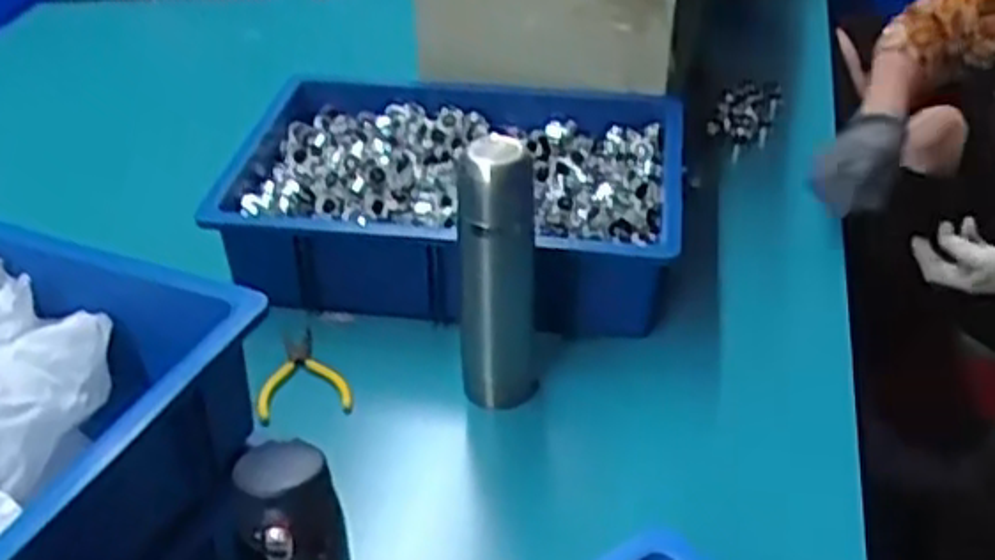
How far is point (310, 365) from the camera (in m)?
0.953
